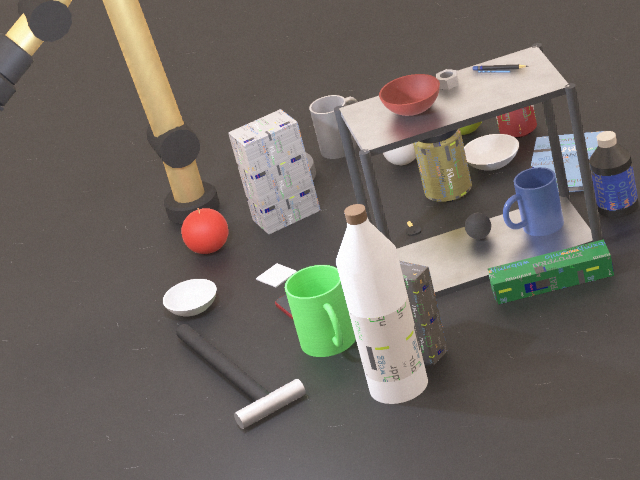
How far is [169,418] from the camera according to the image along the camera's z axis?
310.2 cm

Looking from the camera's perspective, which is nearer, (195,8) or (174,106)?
(174,106)

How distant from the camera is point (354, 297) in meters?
2.919

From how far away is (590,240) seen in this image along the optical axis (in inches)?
127.33

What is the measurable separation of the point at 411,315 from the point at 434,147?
0.496m

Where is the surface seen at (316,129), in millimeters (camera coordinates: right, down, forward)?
(-6, -196, 3645)

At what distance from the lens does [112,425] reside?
312.0 cm

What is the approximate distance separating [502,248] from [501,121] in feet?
1.208

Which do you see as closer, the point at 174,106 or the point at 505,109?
the point at 505,109

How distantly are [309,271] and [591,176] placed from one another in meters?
0.459

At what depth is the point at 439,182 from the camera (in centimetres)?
342.3

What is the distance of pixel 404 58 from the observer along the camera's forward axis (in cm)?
392.7

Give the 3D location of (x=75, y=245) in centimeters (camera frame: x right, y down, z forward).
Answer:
(-42.9, 1.0, 360.5)

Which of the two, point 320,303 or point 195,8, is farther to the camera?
point 195,8

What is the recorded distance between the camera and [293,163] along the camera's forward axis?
136.01 inches

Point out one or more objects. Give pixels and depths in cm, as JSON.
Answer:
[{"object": "hammer", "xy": [242, 380], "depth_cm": 310.1}]

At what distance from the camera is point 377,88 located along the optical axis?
384.8 cm

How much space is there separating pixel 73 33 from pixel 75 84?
0.248 meters
